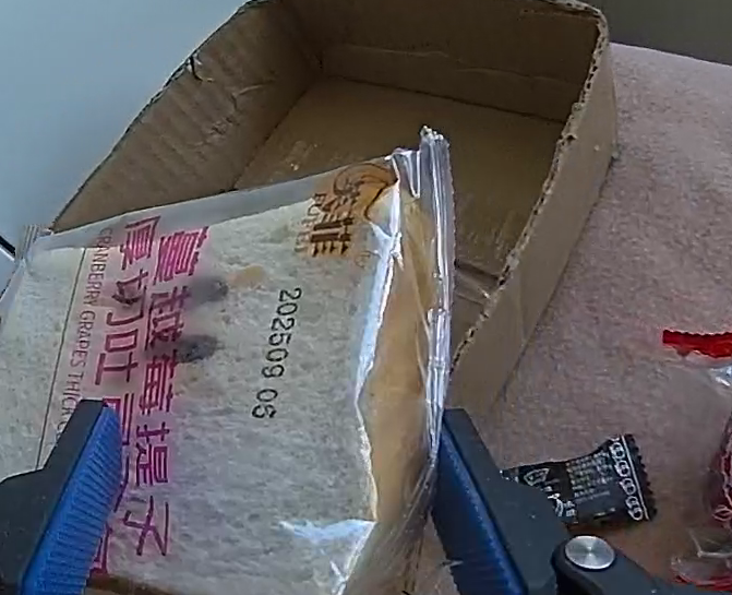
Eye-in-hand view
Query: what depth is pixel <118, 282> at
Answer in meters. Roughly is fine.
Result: 0.14 meters
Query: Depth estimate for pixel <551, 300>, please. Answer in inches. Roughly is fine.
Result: 9 inches
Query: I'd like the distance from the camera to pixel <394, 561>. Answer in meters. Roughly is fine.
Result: 0.11 meters
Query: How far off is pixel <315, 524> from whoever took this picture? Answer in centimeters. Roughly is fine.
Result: 10 centimeters
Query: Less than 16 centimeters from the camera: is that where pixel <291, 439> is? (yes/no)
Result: yes
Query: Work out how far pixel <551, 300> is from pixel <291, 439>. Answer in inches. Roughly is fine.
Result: 6 inches
